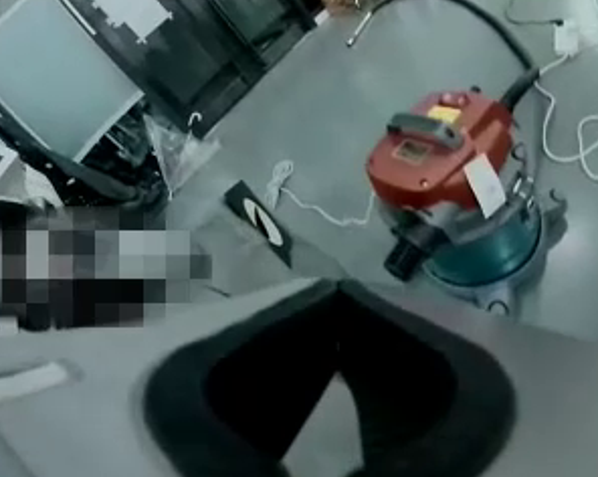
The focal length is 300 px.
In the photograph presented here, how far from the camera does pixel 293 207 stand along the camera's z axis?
51.44 inches

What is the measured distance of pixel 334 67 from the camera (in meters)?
1.822

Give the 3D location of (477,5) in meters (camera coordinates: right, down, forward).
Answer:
(1.009, -1.243, 1.167)

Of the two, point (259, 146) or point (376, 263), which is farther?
point (259, 146)

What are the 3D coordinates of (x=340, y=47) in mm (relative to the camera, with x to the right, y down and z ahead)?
(291, -1408, 1945)

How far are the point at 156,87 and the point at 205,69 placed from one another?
1.489ft

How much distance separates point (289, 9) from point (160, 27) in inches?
51.25

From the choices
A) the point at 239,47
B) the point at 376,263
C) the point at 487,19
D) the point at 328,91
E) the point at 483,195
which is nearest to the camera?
the point at 483,195

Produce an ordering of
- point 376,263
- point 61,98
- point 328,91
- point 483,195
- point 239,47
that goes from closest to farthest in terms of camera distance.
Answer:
1. point 483,195
2. point 376,263
3. point 328,91
4. point 61,98
5. point 239,47

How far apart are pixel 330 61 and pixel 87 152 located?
2.112 meters

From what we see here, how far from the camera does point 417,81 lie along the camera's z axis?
120.9 centimetres

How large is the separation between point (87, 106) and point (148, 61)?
612mm

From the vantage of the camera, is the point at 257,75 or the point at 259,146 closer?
the point at 259,146

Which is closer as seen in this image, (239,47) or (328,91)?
(328,91)

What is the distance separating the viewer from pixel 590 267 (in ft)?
1.753

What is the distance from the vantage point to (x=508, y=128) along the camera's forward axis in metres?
0.427

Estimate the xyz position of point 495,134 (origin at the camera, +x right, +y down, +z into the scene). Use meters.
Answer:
(0.319, -0.150, 0.409)

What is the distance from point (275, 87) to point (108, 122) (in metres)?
1.423

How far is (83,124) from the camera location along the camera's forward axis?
2.119 metres

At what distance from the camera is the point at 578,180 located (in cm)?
60.3

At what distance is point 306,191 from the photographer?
1.317 meters

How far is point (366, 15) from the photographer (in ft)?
6.503

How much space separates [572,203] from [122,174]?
3057 mm
